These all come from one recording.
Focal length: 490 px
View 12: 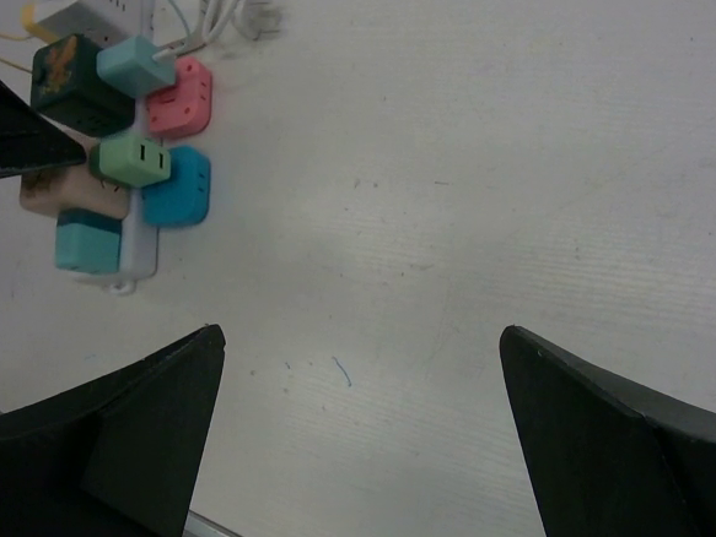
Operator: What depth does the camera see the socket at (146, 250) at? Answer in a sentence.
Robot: By my estimate, the socket at (146, 250) is 41.2 cm from the camera.
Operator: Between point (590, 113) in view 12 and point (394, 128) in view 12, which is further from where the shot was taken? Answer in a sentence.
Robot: Of point (394, 128) in view 12 and point (590, 113) in view 12, the more distant from the viewpoint is point (394, 128) in view 12.
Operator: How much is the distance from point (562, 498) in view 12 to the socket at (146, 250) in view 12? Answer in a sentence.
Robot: The real-world distance between point (562, 498) in view 12 and the socket at (146, 250) in view 12 is approximately 38.8 cm.
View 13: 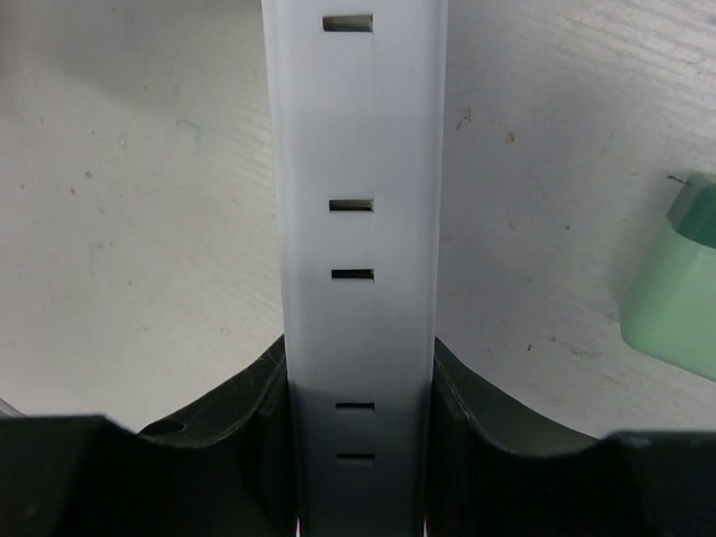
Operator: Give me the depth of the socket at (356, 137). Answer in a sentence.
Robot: In camera coordinates, the socket at (356, 137) has a depth of 8.3 cm.
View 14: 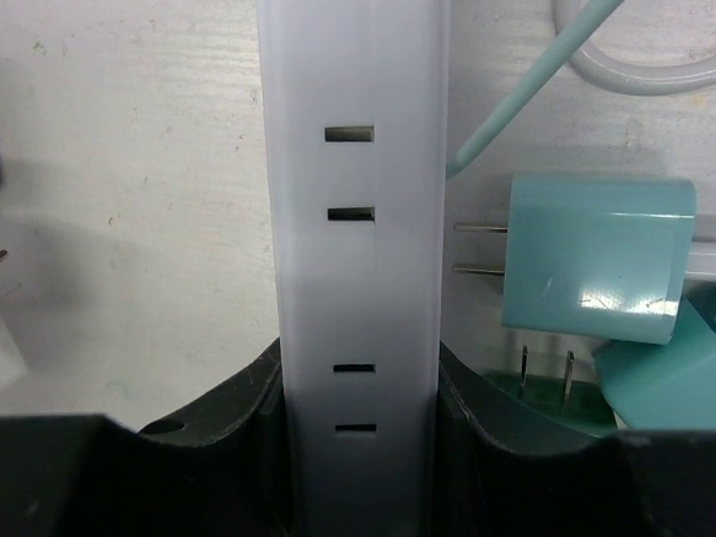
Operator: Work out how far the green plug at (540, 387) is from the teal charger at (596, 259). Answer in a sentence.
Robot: The green plug at (540, 387) and the teal charger at (596, 259) are 5.3 cm apart.
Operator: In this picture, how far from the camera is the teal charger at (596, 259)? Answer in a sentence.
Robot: The range from the camera to the teal charger at (596, 259) is 11.8 cm.
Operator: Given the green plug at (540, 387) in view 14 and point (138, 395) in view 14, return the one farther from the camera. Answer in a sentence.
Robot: For the green plug at (540, 387) in view 14 versus point (138, 395) in view 14, the deeper object is point (138, 395) in view 14.
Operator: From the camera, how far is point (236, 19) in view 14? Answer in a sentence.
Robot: The camera sees point (236, 19) in view 14 at a depth of 15.9 cm.
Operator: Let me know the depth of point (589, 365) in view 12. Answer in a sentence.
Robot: The range from the camera to point (589, 365) in view 12 is 10.9 cm.
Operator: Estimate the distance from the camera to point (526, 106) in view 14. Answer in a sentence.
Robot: The camera sees point (526, 106) in view 14 at a depth of 13.8 cm.
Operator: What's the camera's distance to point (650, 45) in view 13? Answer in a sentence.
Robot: The estimated depth of point (650, 45) in view 13 from the camera is 12.2 cm.
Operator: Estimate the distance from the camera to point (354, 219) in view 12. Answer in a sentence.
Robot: From where the picture was taken, point (354, 219) in view 12 is about 34.6 cm away.
